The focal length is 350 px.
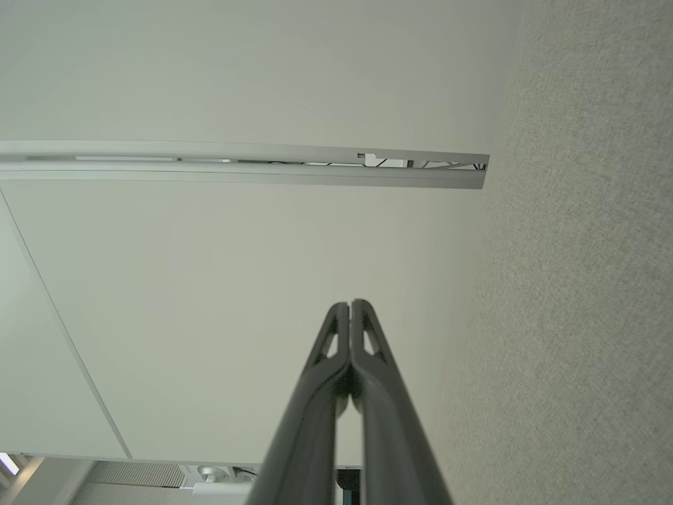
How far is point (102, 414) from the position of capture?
0.920m

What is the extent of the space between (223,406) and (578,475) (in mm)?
873

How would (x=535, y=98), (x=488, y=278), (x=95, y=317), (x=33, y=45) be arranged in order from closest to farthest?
(x=535, y=98) → (x=488, y=278) → (x=33, y=45) → (x=95, y=317)

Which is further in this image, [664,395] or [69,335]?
[69,335]

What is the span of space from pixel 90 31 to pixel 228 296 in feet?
1.702

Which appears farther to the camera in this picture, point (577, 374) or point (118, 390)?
point (118, 390)

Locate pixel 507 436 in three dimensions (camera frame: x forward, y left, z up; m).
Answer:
(0.270, -0.137, -0.147)

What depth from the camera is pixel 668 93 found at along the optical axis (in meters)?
0.141

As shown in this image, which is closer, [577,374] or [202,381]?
[577,374]

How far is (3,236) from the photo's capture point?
0.690m

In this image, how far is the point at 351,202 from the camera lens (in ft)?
2.135

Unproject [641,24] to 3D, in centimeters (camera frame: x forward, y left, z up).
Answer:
(15.8, -15.0, 11.2)

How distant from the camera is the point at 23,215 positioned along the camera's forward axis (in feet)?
2.193

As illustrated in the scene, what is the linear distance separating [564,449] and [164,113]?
2.302 feet

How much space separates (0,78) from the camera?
57.6 cm

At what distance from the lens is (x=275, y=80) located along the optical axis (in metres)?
0.584

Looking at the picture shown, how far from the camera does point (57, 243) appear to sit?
696 millimetres

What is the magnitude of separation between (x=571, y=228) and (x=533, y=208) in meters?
0.053

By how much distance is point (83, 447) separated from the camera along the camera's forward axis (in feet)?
3.231

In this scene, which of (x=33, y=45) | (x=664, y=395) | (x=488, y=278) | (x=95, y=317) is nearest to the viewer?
(x=664, y=395)

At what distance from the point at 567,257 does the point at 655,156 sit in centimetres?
7.6

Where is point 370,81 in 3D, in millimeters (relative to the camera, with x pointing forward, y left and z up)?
(573, -57, 285)

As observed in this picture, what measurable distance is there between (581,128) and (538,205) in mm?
61
